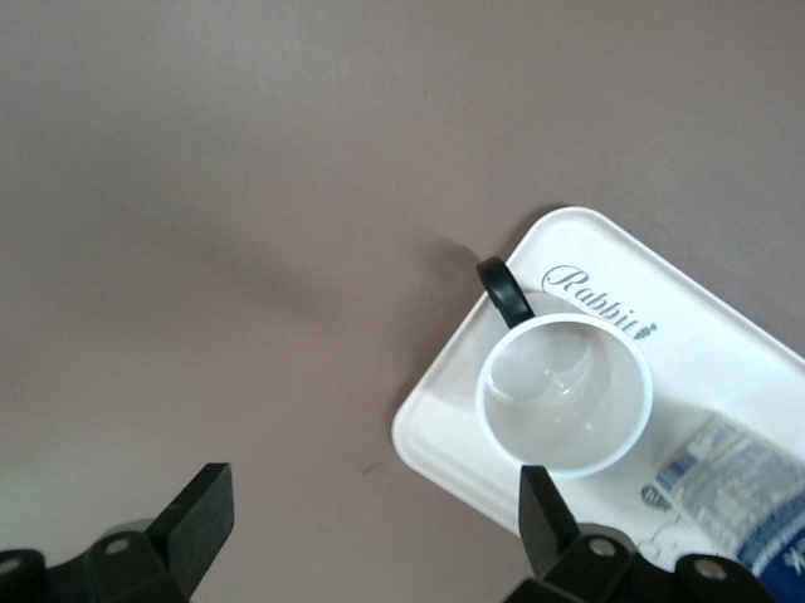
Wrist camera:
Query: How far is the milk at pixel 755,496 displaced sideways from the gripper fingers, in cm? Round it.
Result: Right 21 centimeters.
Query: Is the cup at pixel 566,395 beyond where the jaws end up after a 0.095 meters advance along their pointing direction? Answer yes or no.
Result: Yes.
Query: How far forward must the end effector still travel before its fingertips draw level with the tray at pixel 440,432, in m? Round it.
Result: 0.19 meters.
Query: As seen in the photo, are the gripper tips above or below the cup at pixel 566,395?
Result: Below.
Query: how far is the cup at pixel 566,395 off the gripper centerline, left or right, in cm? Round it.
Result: Right 12 centimeters.
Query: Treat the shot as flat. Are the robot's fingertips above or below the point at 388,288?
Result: Below.
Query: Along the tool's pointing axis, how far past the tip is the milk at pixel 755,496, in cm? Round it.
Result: 11 centimeters.
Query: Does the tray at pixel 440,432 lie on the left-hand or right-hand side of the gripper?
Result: Right.
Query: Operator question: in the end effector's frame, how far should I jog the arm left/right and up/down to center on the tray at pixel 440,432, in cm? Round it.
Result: Right 4 centimeters; down 5 centimeters.
